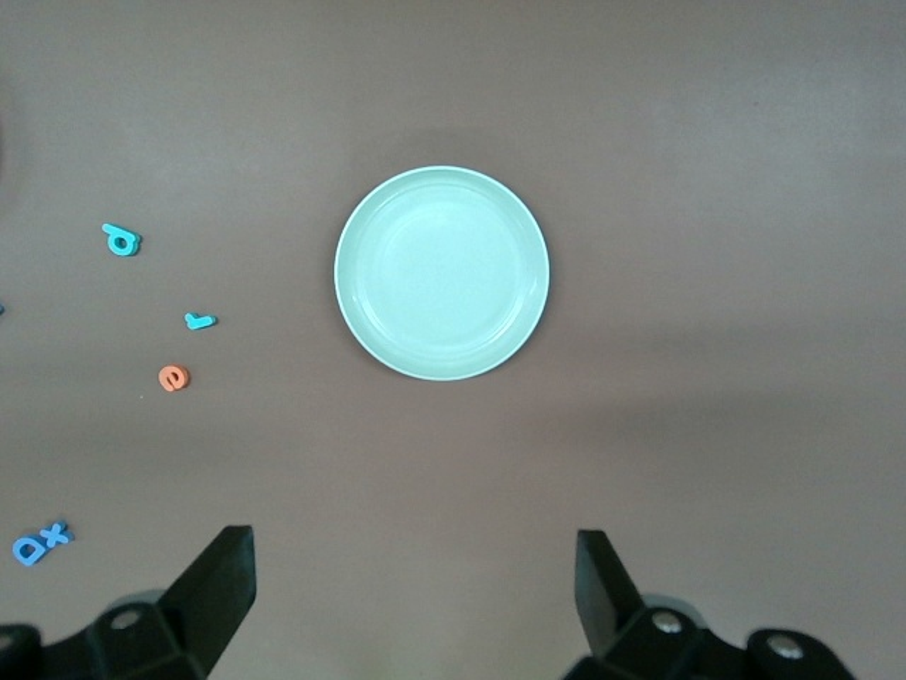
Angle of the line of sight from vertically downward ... 11°
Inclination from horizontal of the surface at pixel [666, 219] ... 0°
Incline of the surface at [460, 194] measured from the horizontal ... 23°
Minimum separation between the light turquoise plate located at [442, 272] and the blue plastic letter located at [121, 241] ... 19.1cm
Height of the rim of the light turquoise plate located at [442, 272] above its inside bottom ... 2.0cm
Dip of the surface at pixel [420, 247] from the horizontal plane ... 2°
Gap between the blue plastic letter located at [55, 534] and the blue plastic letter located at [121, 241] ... 29.9cm
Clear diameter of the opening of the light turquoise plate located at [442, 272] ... 18.7cm
